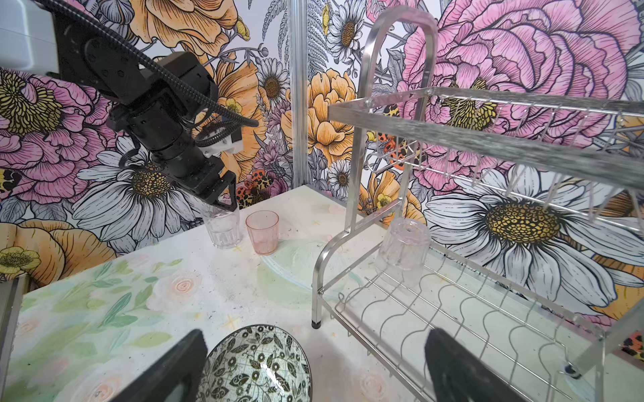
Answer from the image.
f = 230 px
Vertical fingertip aim correction toward the bowl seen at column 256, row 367 (wrist cam) ... down
remaining end effector advance to the bowl (cm) ... 10.7
the bowl left-right relation to gripper ... left
